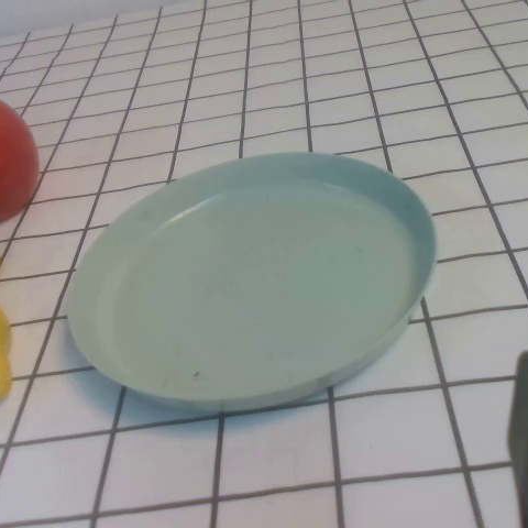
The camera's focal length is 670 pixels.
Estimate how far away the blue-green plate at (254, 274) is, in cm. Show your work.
True size ≈ 19.6 cm
Opposite edges: (69, 325), (436, 241)
Size in pixels = √((436 − 69)² + (325 − 241)²) = 376 px
Depth = focal length × true size ÷ size in pixels = 670 × 19.6 ÷ 376 = 34.9 cm
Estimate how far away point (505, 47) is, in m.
0.554
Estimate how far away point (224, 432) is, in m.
0.305
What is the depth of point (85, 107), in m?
0.585
